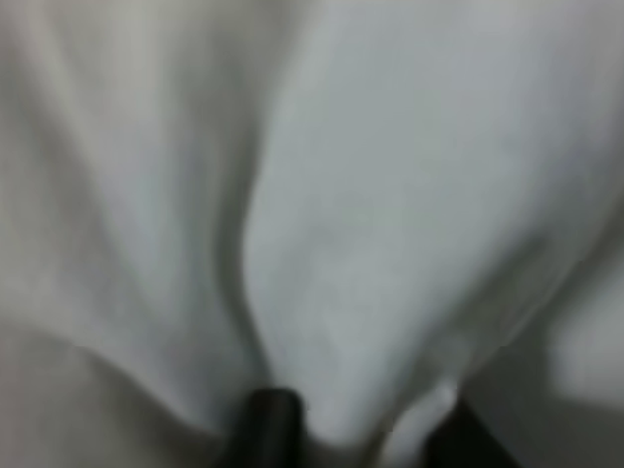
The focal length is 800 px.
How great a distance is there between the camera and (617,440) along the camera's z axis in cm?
11.1

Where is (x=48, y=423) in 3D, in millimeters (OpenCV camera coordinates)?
(-37, 26, 114)

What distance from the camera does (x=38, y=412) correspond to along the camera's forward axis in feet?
0.373

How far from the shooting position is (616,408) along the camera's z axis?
11.0 centimetres

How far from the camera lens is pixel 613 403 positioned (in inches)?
4.31

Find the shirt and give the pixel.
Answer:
(369, 186)

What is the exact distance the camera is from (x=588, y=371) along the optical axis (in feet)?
0.359

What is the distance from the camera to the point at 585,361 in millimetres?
109

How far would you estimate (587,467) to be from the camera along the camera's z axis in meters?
0.113

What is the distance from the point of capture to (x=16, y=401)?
4.48 inches

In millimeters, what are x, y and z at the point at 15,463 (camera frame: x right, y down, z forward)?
(-40, 31, 110)
